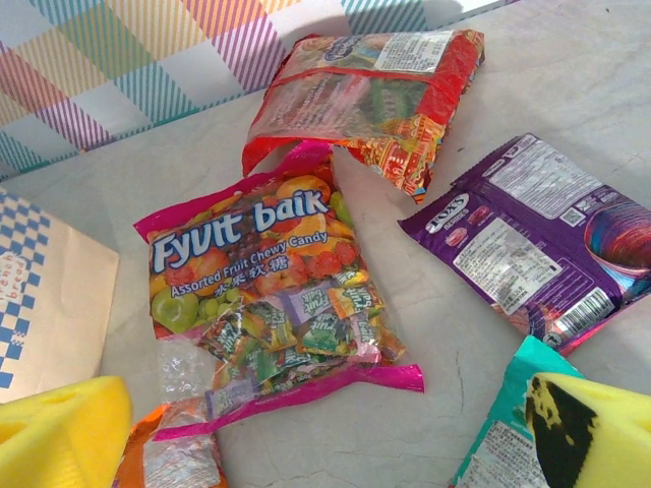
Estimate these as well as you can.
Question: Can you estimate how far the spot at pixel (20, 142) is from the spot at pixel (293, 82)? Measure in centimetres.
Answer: Approximately 57.2 centimetres.

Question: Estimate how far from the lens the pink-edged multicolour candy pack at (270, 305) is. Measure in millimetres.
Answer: The pink-edged multicolour candy pack at (270, 305) sits about 315 millimetres away.

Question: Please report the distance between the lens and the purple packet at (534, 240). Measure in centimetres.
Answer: About 28.5 centimetres.

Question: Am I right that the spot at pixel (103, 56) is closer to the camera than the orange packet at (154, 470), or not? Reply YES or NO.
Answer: NO.

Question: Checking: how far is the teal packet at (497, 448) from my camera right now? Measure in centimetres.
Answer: It's about 23.8 centimetres away.

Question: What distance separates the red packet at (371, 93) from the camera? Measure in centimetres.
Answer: Estimated at 37.1 centimetres.

